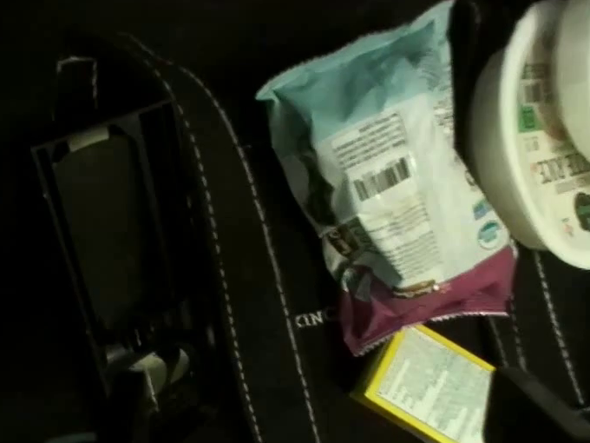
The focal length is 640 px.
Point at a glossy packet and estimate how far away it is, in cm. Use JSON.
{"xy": [388, 194], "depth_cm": 26.7}
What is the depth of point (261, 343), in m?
0.275
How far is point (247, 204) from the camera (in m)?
0.260
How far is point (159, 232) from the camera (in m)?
0.265
